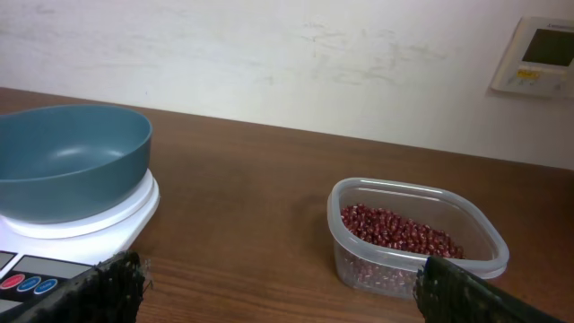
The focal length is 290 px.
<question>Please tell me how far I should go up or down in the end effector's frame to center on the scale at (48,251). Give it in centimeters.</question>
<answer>Shift 11 cm down.</answer>
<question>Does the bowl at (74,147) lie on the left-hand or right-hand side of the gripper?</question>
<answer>Left!</answer>
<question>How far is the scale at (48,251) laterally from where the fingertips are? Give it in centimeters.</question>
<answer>Close to 22 cm to the left.</answer>
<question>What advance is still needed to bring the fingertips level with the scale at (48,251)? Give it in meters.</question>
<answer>0.13 m in the pointing direction.</answer>
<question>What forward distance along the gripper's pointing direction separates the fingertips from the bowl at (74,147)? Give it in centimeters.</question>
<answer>The bowl at (74,147) is 26 cm ahead.</answer>
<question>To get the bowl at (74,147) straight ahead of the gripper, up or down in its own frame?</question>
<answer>Move the gripper down.</answer>
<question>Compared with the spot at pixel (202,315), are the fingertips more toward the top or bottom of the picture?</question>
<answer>The fingertips are closer to the top edge than the spot at pixel (202,315).</answer>
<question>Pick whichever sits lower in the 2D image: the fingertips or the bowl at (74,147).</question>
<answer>In the 2D image, the fingertips appear lower than the bowl at (74,147).</answer>
